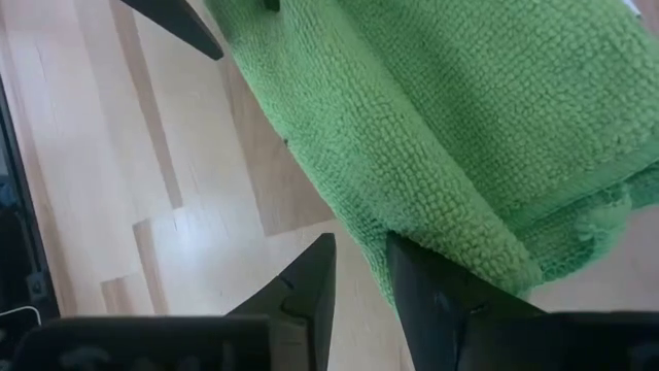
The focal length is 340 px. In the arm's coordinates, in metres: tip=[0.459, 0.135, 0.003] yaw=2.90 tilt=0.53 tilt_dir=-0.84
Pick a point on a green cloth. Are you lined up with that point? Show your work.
Green cloth: pixel (460, 109)
Where the gripper would land: (368, 240)
Error right in the image ≈ 0.027 m
Error up in the image ≈ 0.044 m
Image right, in the arm's axes = (cos(yaw), sin(yaw)) = (cos(2.90), sin(2.90)) = (-0.971, 0.239)
Image up, in the arm's axes = (-sin(yaw), cos(yaw)) = (-0.239, -0.971)
Move = error right × image right + error up × image up = 0.027 × (-0.971, 0.239) + 0.044 × (-0.239, -0.971) = (-0.037, -0.036) m
Goal = tip + move = (0.459, 0.135) + (-0.037, -0.036) = (0.422, 0.099) m
Length of the move = √((-0.037)² + (-0.036)²) = 0.052 m
Lined up (within 0.02 m)? 0.052 ≥ 0.02, so no
